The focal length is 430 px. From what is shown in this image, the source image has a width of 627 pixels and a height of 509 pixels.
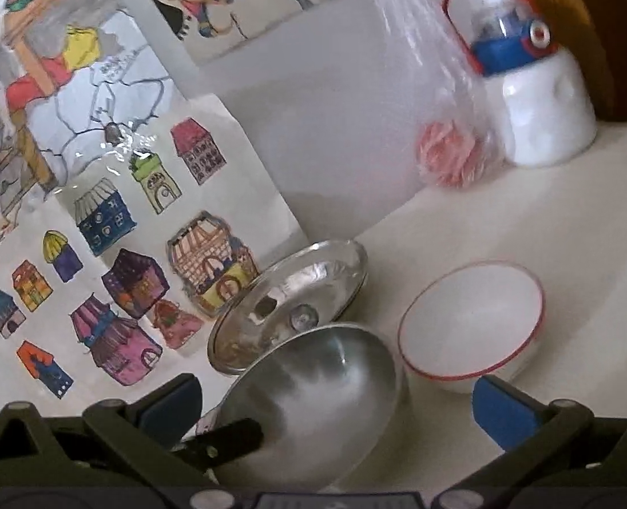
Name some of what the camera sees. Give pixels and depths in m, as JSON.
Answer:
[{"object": "steel bowl", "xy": [327, 405], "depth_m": 0.251}, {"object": "blue cap", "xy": [506, 54], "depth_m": 0.317}, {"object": "red ball", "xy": [447, 153], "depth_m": 0.391}]

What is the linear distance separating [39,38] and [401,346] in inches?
16.94

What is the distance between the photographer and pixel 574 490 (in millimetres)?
48

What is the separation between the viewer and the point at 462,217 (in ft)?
1.245

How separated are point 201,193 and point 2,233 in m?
0.226

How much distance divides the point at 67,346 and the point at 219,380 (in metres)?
0.196

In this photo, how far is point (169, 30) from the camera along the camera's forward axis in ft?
1.166

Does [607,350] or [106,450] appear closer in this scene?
[106,450]

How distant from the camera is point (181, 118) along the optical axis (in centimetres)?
38.4

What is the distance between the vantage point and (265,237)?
0.440 meters

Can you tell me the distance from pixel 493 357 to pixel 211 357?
0.777 feet

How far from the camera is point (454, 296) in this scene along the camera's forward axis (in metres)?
0.258

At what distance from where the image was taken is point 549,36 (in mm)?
294

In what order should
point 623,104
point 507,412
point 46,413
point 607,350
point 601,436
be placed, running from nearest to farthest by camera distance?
point 601,436, point 507,412, point 607,350, point 623,104, point 46,413

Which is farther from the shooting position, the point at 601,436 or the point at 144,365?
the point at 144,365

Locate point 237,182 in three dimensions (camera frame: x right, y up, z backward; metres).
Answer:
(-0.077, 0.073, -0.422)

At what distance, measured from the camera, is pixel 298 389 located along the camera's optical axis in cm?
26.2

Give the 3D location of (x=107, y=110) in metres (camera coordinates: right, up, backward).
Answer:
(-0.202, 0.141, -0.363)
